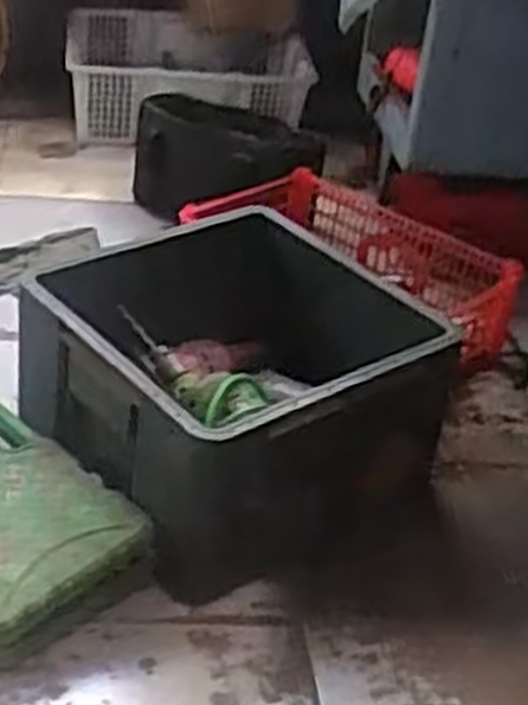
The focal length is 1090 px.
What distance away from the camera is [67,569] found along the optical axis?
102.5 centimetres

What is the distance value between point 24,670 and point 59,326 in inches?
14.22

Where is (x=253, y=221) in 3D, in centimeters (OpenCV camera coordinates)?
(-1.3, -15.9, 132.0)

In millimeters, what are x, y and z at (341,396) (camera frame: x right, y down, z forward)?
(76, 44, 1100)

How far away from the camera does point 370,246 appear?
1.621 metres

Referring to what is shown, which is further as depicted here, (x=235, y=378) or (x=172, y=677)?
(x=235, y=378)

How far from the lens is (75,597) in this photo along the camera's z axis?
102.8 cm

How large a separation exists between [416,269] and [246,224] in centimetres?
36.1

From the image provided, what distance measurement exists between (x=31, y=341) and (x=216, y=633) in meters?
0.378

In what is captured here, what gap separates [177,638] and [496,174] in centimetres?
92.9

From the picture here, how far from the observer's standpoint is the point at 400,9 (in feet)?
6.073

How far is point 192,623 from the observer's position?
3.583 ft

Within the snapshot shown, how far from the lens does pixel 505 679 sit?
1.095 meters

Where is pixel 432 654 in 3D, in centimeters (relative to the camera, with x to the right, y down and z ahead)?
(16.5, 29.8, 110.6)

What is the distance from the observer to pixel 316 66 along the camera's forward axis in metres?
2.095

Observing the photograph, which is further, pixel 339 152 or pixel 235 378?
pixel 339 152

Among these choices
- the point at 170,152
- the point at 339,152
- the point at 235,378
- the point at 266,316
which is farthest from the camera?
the point at 339,152

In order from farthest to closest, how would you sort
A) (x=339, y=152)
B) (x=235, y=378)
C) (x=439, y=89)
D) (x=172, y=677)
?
(x=339, y=152) > (x=439, y=89) > (x=235, y=378) > (x=172, y=677)

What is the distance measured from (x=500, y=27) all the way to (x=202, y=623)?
0.868 m

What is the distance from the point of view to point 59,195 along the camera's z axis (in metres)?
1.929

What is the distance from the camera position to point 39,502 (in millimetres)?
1086

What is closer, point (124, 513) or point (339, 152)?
point (124, 513)

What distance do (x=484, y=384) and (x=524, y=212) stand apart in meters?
0.333
